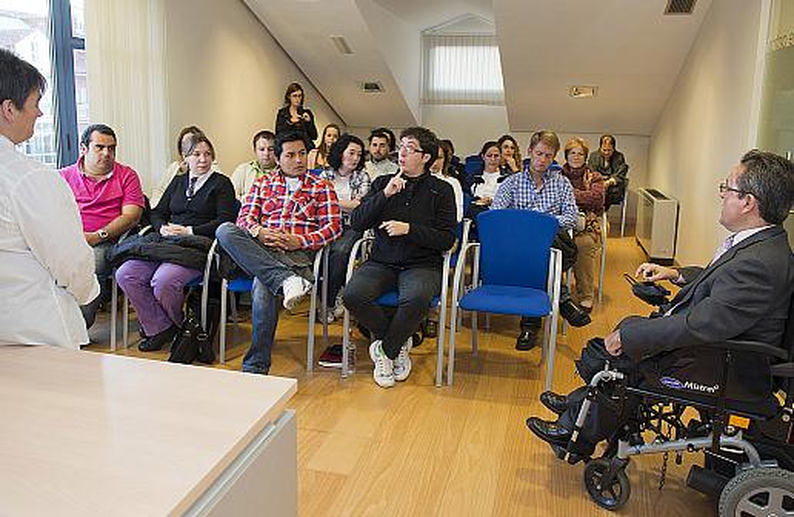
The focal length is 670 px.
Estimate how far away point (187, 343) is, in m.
3.568
